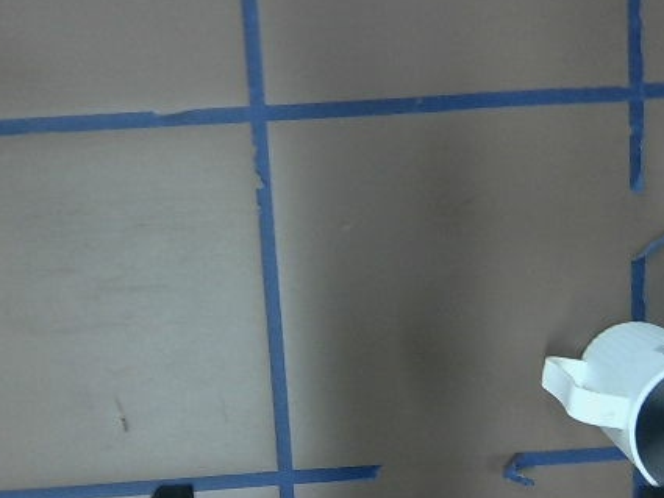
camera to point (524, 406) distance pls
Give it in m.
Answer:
Approximately 0.48m.
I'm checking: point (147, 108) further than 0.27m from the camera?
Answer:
Yes.
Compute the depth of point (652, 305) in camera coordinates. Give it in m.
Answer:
Approximately 0.47m.
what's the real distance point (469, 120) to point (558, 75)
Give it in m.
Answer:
Approximately 0.06m.
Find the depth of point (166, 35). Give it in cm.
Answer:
Approximately 44cm.
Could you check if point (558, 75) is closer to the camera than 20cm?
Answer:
No.
